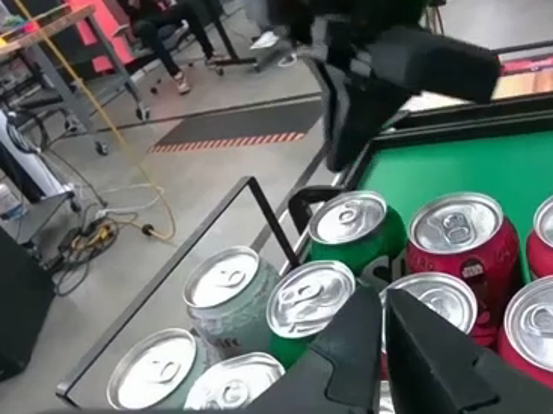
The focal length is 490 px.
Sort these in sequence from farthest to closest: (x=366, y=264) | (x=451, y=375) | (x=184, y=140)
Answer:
(x=184, y=140) > (x=366, y=264) > (x=451, y=375)

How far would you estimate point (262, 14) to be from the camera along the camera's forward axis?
26.6cm

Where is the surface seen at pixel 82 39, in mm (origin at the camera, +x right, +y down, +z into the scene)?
(-1719, -1497, 4651)

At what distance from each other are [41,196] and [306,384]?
373.2 cm

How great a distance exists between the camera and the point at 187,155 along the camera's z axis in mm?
3441

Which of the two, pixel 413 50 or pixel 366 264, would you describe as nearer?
pixel 413 50

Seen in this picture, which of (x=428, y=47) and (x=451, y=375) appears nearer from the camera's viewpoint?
(x=451, y=375)

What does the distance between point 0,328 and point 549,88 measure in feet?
7.57

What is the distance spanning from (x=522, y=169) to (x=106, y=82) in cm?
488.2

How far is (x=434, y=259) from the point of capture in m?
0.26

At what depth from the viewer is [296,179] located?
100.70 inches

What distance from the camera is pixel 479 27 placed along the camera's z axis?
3126 mm

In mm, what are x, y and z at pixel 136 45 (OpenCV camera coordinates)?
(-1316, -1539, 4902)

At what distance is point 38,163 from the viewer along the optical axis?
3.37m

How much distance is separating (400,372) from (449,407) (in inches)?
0.98

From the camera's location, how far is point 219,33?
4.52 m

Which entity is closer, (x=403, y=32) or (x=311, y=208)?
(x=403, y=32)

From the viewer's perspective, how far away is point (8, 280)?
2.40 meters

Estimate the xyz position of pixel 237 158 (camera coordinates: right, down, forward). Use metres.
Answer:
(-0.229, -0.296, 3.079)

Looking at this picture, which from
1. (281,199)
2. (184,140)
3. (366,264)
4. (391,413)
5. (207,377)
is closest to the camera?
(391,413)

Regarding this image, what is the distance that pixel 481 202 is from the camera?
27.2cm

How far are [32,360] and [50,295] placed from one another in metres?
0.44

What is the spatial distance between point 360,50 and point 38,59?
4.26 m
